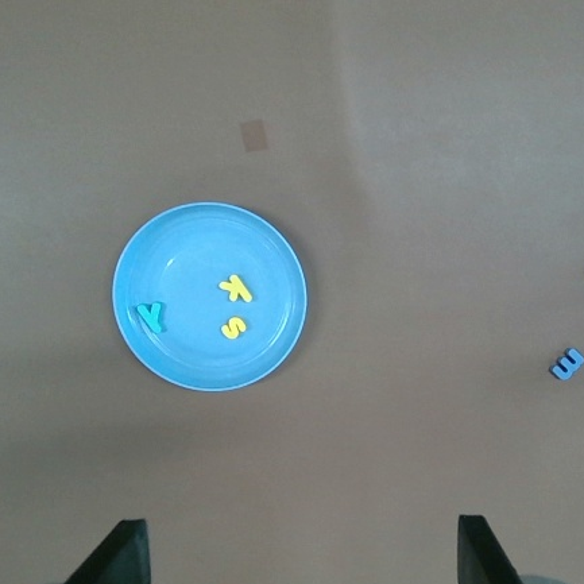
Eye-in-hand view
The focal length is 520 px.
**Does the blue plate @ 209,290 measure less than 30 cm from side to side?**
yes

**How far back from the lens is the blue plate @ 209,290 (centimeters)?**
The depth is 56.0 cm.

